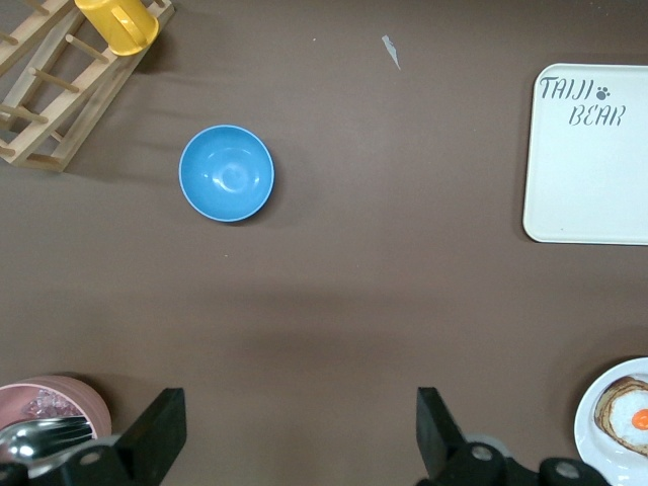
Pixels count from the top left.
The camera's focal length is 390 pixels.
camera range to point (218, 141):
572 mm.
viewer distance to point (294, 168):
604 mm.
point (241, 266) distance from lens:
622 mm.
